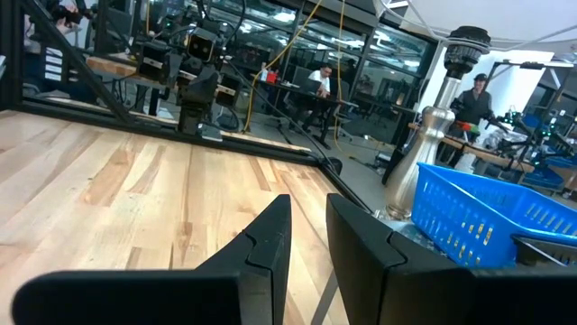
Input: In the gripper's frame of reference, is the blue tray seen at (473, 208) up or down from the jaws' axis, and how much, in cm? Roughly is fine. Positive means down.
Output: 5
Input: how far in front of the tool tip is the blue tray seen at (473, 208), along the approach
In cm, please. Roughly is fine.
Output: 10
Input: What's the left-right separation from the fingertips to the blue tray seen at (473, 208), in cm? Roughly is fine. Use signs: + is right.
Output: 13
